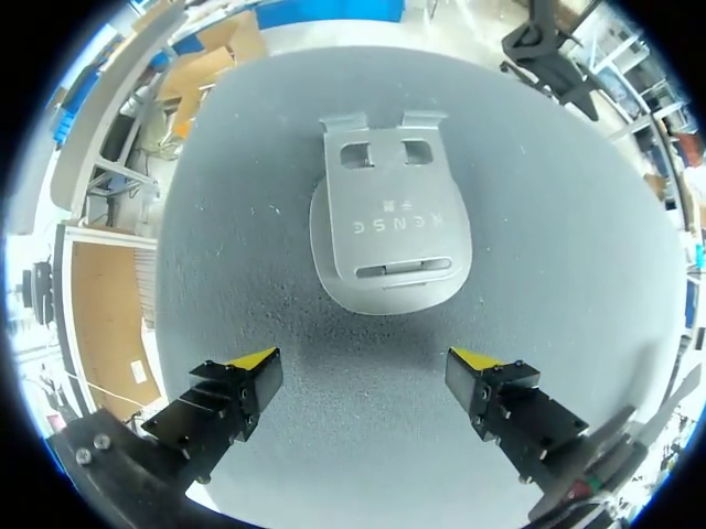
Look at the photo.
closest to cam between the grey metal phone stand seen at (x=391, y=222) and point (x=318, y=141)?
the grey metal phone stand seen at (x=391, y=222)

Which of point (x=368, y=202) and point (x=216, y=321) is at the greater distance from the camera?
point (x=216, y=321)

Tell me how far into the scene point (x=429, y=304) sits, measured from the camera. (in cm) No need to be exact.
12 cm

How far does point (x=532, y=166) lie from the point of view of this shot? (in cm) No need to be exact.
12 cm

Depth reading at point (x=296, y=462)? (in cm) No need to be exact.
12 cm

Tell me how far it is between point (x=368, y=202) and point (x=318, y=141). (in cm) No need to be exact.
6 cm

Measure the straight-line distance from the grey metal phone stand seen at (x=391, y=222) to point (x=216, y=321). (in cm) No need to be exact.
12 cm

